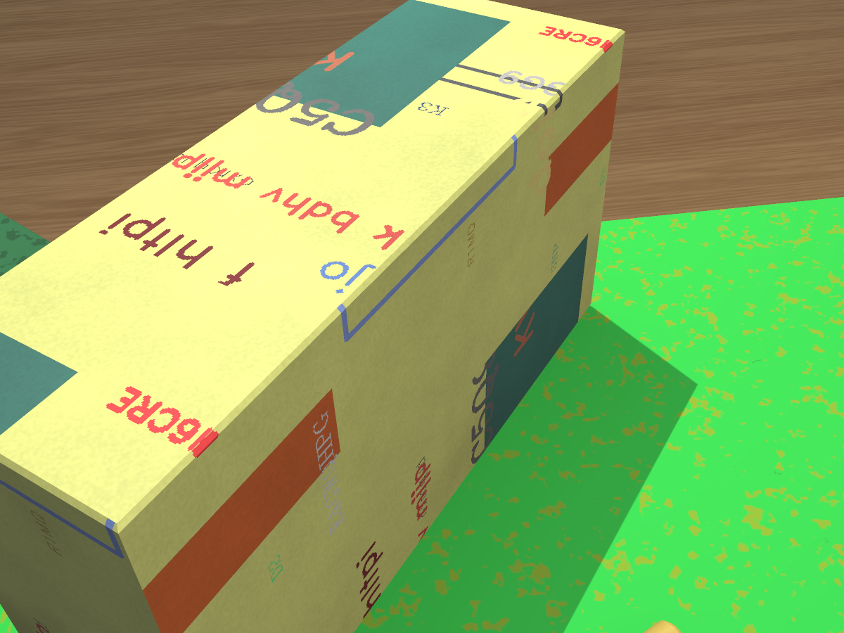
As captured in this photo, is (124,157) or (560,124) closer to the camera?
(560,124)

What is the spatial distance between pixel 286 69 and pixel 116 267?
241.2cm

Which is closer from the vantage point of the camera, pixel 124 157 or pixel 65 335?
pixel 65 335

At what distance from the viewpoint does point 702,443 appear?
251 millimetres

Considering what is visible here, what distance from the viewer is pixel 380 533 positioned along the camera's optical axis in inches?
8.07

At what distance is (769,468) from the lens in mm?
244

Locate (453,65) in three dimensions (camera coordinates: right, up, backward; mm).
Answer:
(8, 61, -220)

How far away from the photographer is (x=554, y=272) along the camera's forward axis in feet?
0.821

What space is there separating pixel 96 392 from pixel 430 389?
8.0cm

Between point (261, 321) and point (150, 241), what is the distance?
0.109 ft

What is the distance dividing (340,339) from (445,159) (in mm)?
51

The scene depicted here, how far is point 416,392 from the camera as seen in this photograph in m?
0.195

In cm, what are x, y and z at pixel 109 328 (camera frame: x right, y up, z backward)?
(-5.2, -0.2, -15.3)

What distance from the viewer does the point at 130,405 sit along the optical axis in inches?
5.50

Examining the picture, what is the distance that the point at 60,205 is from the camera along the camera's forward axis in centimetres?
201.2

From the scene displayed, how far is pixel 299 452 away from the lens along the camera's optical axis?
0.523ft

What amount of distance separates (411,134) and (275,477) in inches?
3.22

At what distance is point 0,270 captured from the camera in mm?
253

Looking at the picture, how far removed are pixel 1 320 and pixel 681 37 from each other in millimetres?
2629

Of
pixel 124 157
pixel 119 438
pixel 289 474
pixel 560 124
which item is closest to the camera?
pixel 119 438

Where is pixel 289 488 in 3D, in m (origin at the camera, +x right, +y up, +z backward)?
(-0.023, -0.030, -0.161)

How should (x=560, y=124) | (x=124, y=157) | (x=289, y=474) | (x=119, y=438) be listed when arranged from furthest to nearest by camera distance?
(x=124, y=157) > (x=560, y=124) > (x=289, y=474) > (x=119, y=438)
